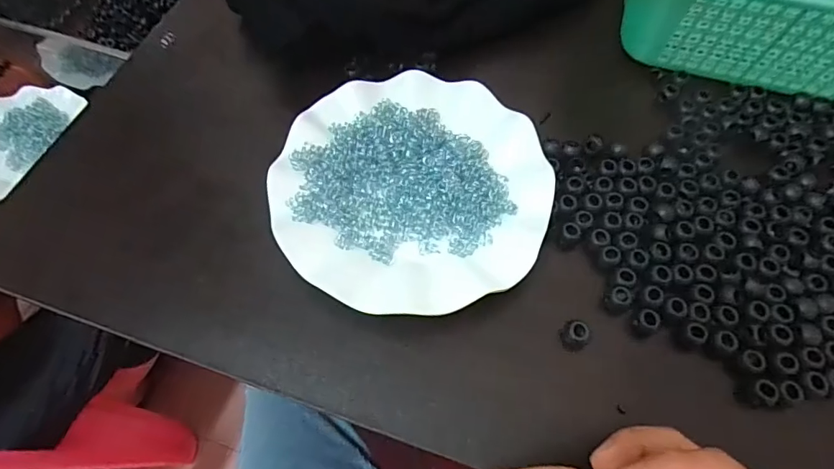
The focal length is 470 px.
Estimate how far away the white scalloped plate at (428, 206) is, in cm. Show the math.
Edge pixels: (267, 192), (554, 192)
True span ≈ 19.8 cm
Span in the image = 554 − 267 = 287 px
Distance from the camera = focal length × true span / span in the image = 470 × 19.8 / 287 = 32.4 cm
